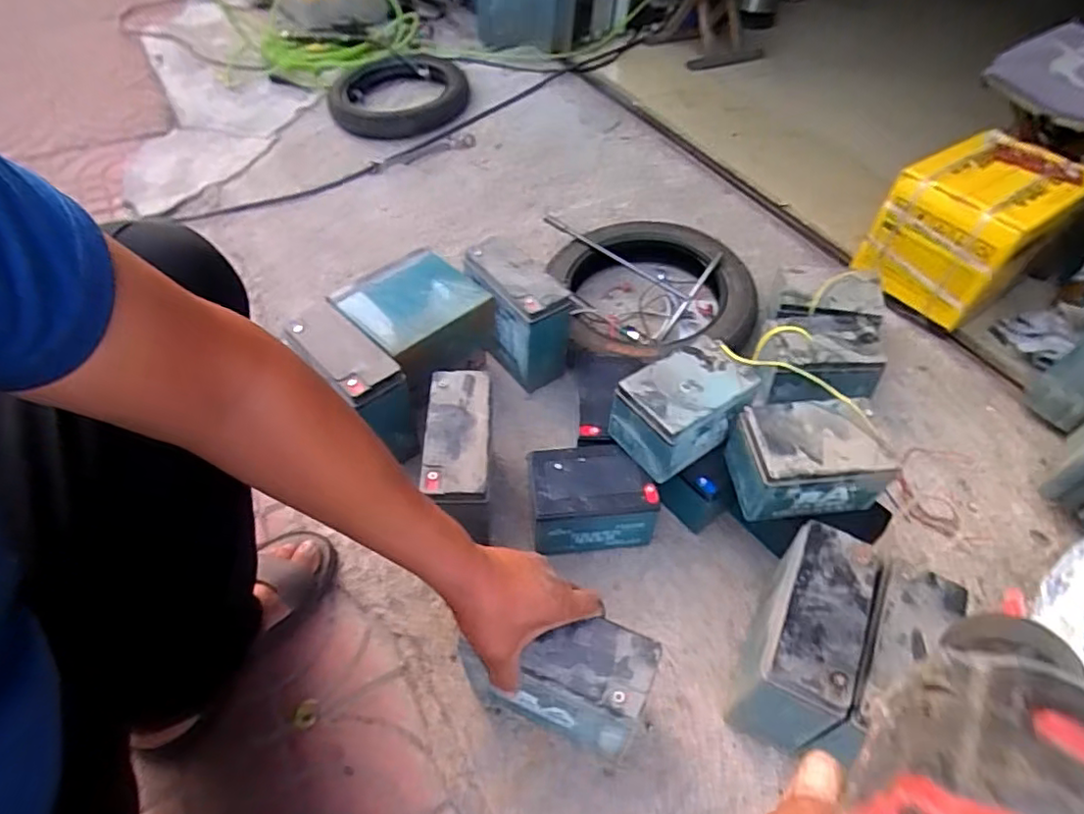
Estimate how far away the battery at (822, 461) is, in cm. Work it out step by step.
Edge pixels: (725, 461), (897, 461)
Real span ~ 19.9 cm
Apparent span = 897 - 725 = 172 px
Focal length ~ 610 px
Depth = focal length * real span / apparent span = 610 * 19.9 / 172 = 70.6 cm
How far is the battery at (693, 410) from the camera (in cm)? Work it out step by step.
Edge pixels: (629, 456), (755, 369)
Real span ~ 18.9 cm
Apparent span = sqrt((755 - 629)**2 + (456 - 369)**2) = 153 px
Depth = focal length * real span / apparent span = 610 * 18.9 / 153 = 75.4 cm
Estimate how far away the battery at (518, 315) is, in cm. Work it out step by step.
Edge pixels: (492, 237), (543, 386)
Real span ~ 24.3 cm
Apparent span = sqrt((543 - 492)**2 + (386 - 237)**2) = 157 px
Depth = focal length * real span / apparent span = 610 * 24.3 / 157 = 94.4 cm
